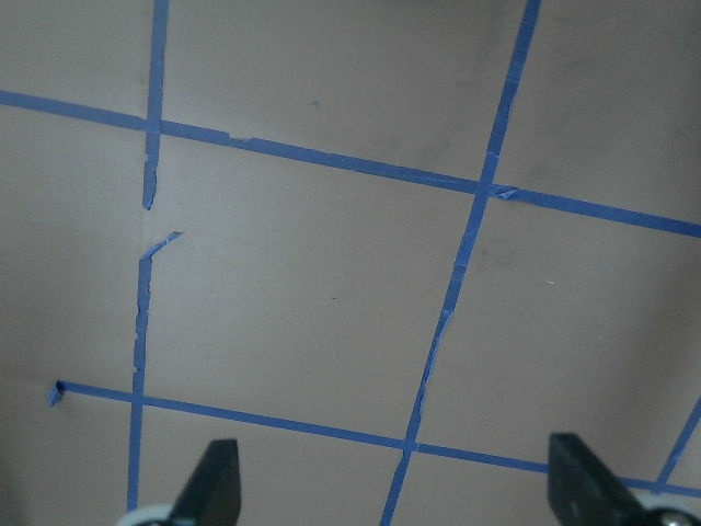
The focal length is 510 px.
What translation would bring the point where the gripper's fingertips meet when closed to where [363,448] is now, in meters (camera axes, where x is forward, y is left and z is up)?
(0.299, 0.002, -0.108)

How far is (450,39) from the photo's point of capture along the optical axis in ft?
1.121

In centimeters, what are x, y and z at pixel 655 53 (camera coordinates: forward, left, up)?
(34.2, -20.5, 14.3)

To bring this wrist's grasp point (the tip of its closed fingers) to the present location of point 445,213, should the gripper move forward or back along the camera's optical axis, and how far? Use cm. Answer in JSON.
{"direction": "forward", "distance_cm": 22.3}

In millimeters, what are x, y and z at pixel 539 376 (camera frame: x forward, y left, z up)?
(430, -159, -94)

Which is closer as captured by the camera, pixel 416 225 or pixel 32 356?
pixel 416 225

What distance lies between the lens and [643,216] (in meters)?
0.380

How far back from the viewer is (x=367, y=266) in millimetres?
399

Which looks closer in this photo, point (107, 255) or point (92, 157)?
point (92, 157)

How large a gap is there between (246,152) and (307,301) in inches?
4.92

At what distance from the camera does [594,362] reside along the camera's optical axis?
0.425 m

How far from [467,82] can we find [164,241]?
25.3 cm

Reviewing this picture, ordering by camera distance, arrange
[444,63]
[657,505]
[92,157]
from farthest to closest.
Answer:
[657,505] > [92,157] > [444,63]

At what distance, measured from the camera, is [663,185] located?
14.68 inches

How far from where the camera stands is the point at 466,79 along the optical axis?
0.350 m

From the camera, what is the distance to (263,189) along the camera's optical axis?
37.9 centimetres

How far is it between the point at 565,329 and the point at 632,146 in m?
0.149

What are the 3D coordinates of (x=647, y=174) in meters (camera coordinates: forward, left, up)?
(0.370, -0.216, 0.066)

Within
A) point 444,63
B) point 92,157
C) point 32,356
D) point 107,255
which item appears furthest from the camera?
point 32,356

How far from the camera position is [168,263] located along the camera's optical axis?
1.315 ft

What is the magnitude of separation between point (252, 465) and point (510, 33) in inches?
16.28

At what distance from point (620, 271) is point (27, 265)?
1.535ft

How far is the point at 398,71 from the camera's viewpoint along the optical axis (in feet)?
1.146

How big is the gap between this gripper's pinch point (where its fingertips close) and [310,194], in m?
0.249

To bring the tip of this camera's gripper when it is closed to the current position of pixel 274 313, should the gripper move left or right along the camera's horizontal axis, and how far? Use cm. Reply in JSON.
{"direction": "left", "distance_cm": 7.5}

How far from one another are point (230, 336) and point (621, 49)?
0.359 metres

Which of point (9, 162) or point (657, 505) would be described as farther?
point (657, 505)
